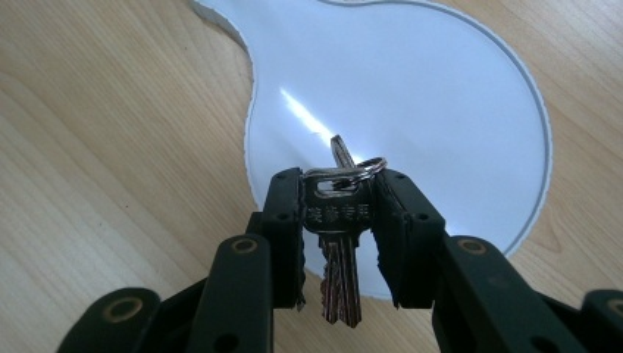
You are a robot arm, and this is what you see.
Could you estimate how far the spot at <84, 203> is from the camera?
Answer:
Around 188 millimeters.
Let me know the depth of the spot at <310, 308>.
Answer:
Around 181 millimeters.
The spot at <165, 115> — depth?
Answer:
Around 192 millimeters.
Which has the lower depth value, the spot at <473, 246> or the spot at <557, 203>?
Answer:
The spot at <473, 246>.
